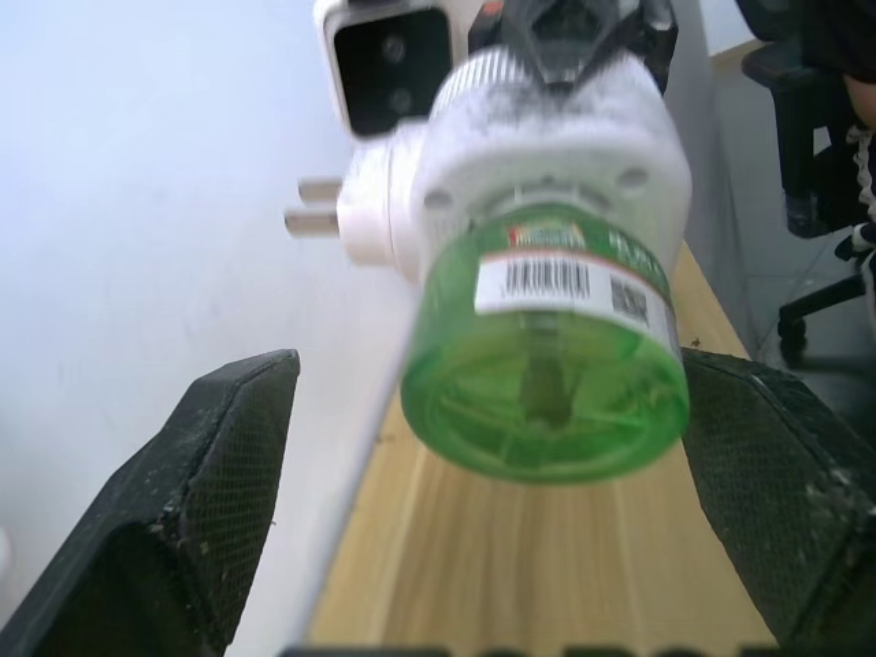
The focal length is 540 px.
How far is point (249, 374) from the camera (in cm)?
8.1
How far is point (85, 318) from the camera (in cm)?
25.6
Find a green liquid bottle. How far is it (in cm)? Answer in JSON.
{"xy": [576, 404], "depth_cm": 8.3}
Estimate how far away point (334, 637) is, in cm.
30.1
